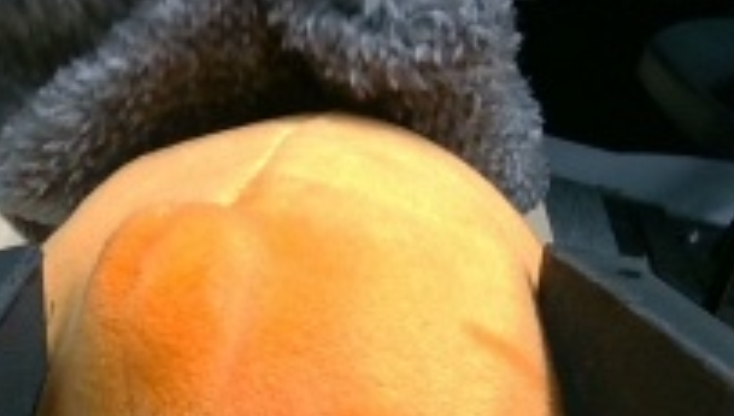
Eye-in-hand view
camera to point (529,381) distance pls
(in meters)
0.09 meters
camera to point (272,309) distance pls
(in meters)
0.08 meters
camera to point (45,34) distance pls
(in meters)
0.13 meters
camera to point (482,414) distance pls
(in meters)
0.08 meters
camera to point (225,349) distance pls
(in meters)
0.08 meters
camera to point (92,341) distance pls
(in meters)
0.08 meters
